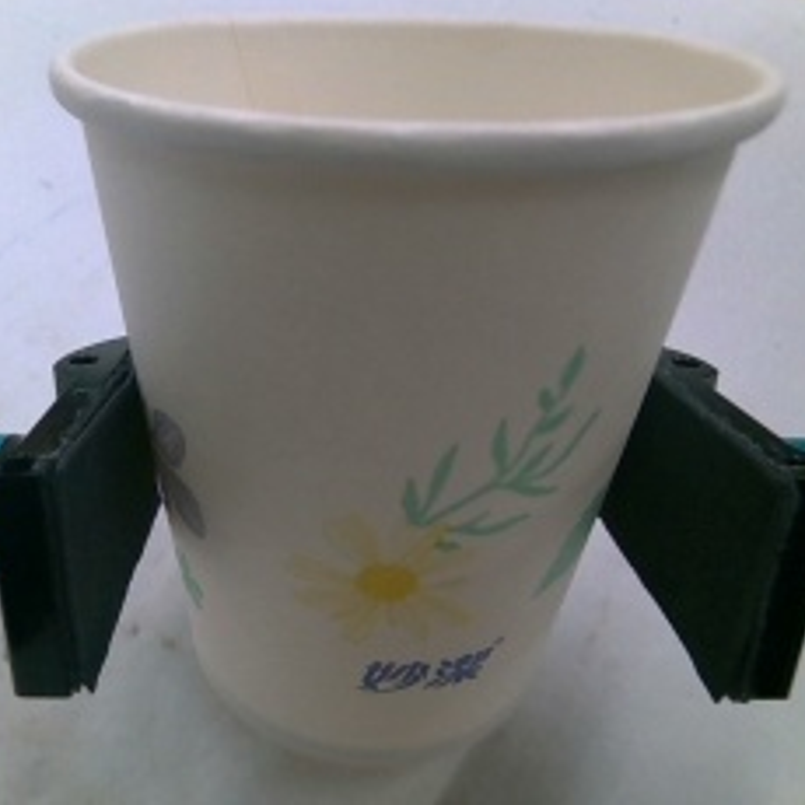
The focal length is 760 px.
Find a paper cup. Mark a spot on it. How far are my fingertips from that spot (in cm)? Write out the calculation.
Where the fingertips would meet: pixel (373, 434), depth ≈ 11.4 cm
Paper cup: pixel (407, 194), depth ≈ 5.2 cm
Forward = object depth − fingertip depth = 5.2 − 11.4 = -6.2 cm
Right of the fingertips ≈ -0.3 cm
Down from the fingertips ≈ -2.0 cm
Straight-line distance = √(forward² + right² + down²) = √((-6.2)² + (-0.3)² + (-2.0)²) = 6.5 cm
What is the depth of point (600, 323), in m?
0.062
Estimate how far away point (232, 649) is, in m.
0.091
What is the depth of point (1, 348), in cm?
16.8
